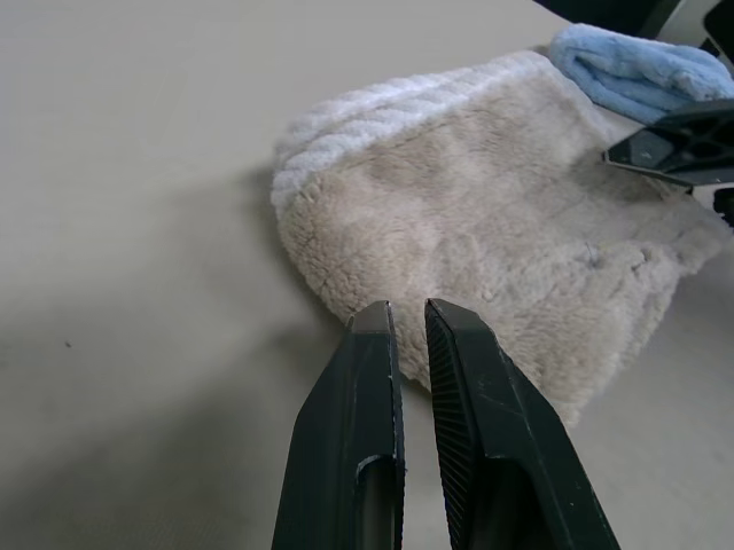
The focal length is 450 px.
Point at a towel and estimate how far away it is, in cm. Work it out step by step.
Location: (460, 186)
Opposite edges: (342, 96), (638, 350)
Size in the image = sqrt((638 - 342)^2 + (350 - 96)^2) = 390 px
Real size: about 12.0 cm
Distance = focal length * real size / size in the image = 450 * 12.0 / 390 = 13.8 cm
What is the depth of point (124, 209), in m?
0.134
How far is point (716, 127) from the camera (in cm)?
17.0
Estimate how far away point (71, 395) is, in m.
0.095
